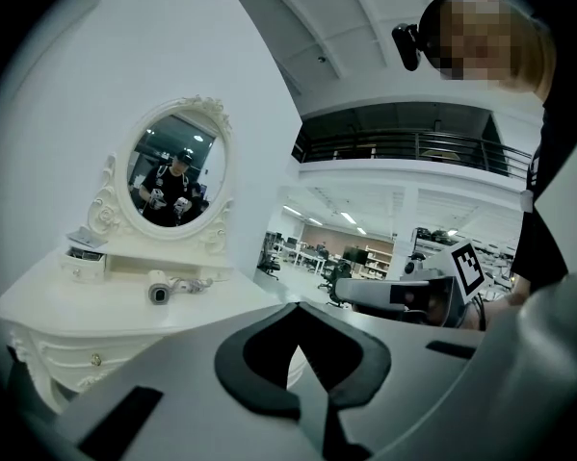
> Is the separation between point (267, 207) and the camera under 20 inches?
No.
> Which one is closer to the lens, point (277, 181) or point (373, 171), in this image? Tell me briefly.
Depth-wise, of point (277, 181) and point (373, 171), the nearer is point (277, 181).
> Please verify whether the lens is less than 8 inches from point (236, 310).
No.
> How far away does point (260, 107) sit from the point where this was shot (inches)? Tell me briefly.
Relative to the camera, point (260, 107) sits at a depth of 29.6 inches.
